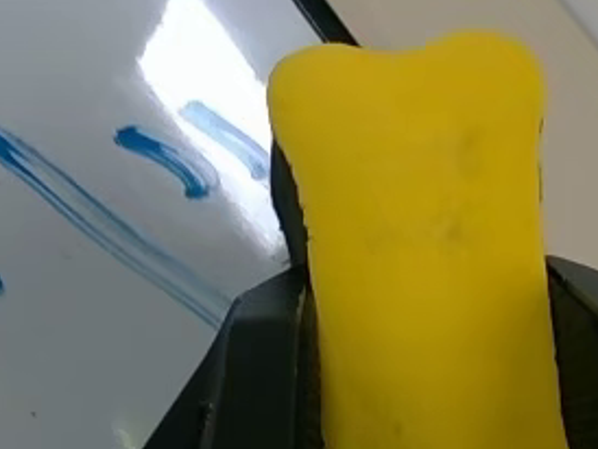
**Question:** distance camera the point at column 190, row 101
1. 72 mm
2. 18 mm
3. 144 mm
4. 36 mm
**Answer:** 3. 144 mm

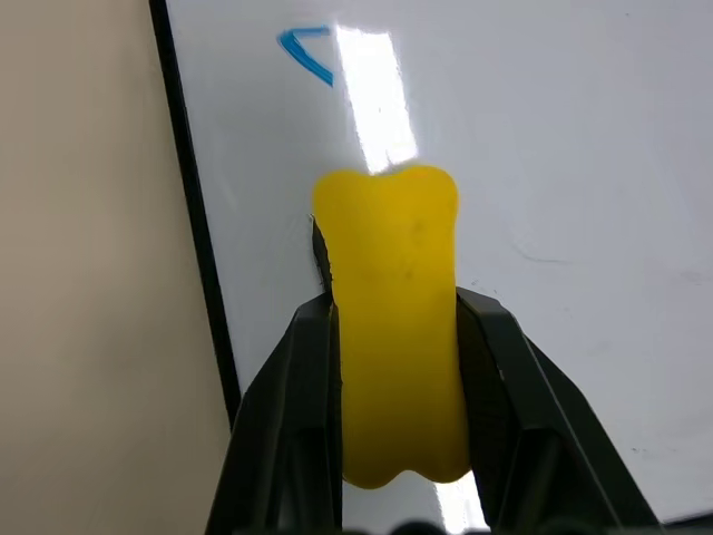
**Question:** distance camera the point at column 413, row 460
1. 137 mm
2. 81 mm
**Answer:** 2. 81 mm

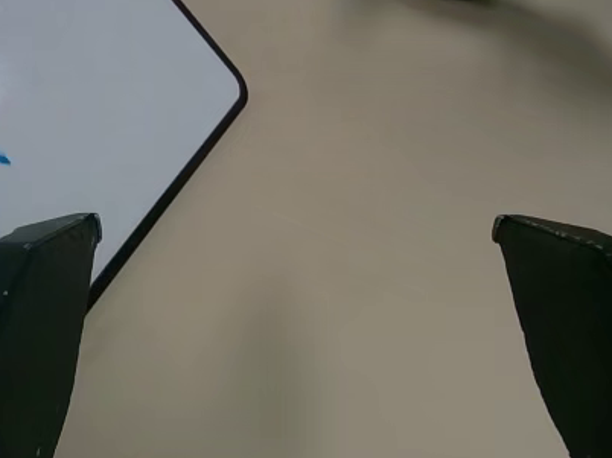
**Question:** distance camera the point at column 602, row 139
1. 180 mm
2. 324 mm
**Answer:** 2. 324 mm

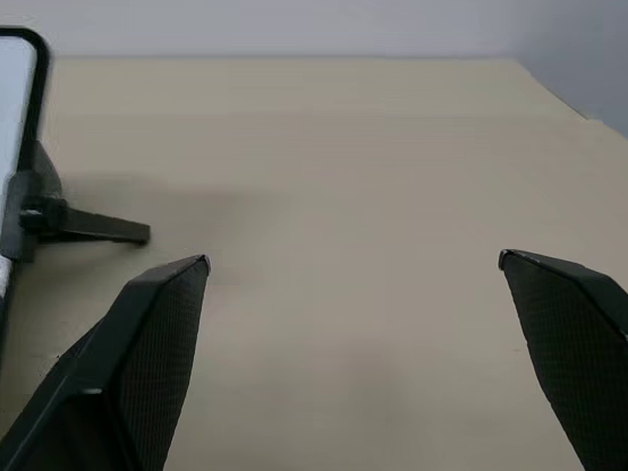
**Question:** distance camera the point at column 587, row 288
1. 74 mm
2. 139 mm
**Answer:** 1. 74 mm

